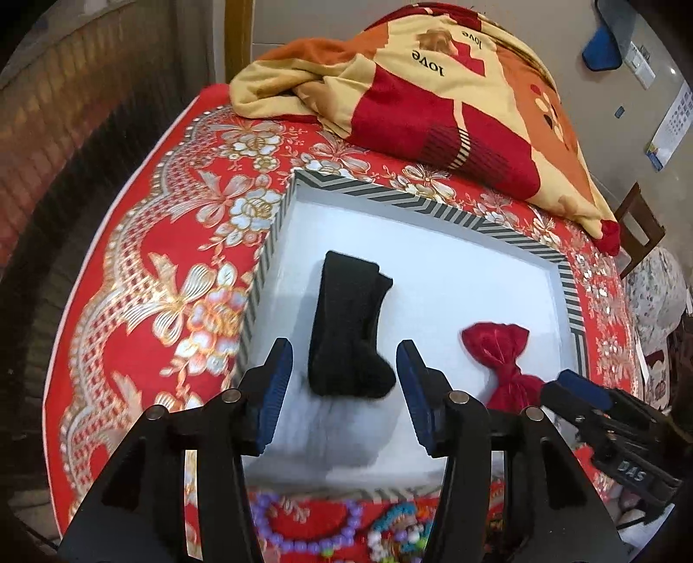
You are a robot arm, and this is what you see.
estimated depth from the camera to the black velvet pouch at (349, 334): 141 mm
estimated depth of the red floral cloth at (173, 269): 182 mm
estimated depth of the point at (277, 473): 128 mm
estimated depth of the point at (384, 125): 258 mm
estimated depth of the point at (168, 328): 164 mm
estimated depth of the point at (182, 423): 67 mm
